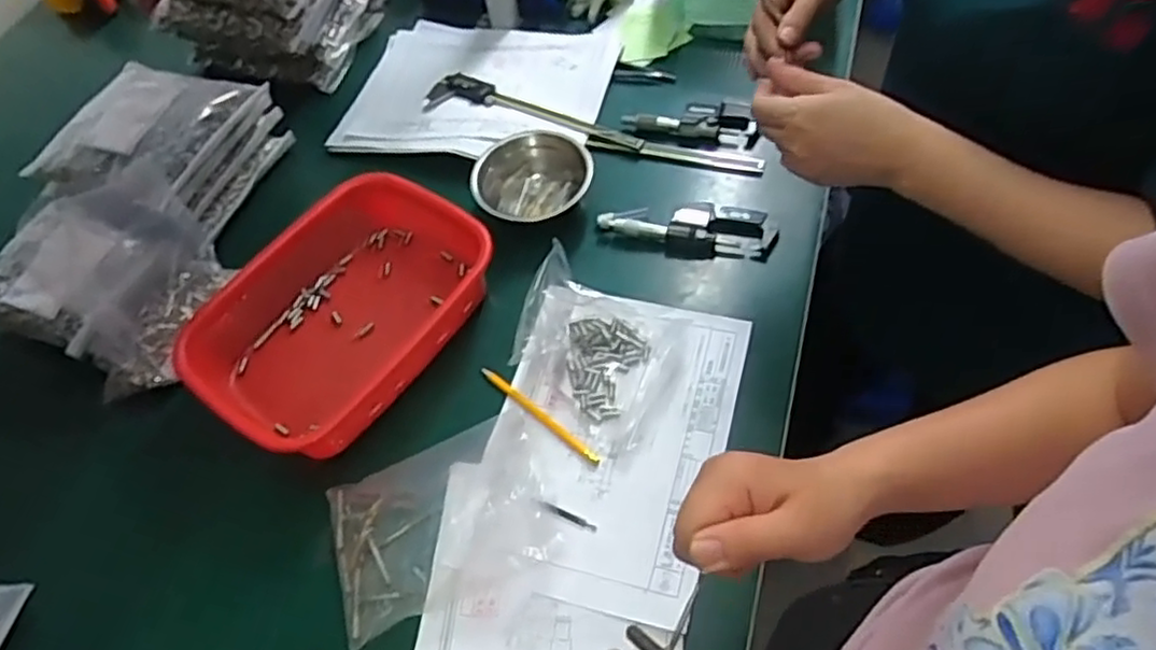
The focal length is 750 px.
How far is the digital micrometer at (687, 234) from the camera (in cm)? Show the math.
Opposite edges: (597, 227), (779, 230)
Physical span parallel to the image plane ≈ 19.2 cm
Span in the image = √((779 - 597)² + (230 - 227)²) = 182 px
Depth = focal length × physical span / span in the image = 750 × 19.2 / 182 = 79.1 cm
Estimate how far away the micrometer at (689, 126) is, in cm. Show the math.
Opposite edges: (621, 118), (758, 139)
Physical span parallel to the image plane ≈ 16.2 cm
Span in the image = √((758 - 621)² + (139 - 118)²) = 139 px
Depth = focal length × physical span / span in the image = 750 × 16.2 / 139 = 87.4 cm
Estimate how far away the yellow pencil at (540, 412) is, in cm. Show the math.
Opposite edges: (482, 368), (599, 464)
Physical span parallel to the image plane ≈ 14.0 cm
Span in the image = √((599 - 482)² + (464 - 368)²) = 151 px
Depth = focal length × physical span / span in the image = 750 × 14.0 / 151 = 69.5 cm
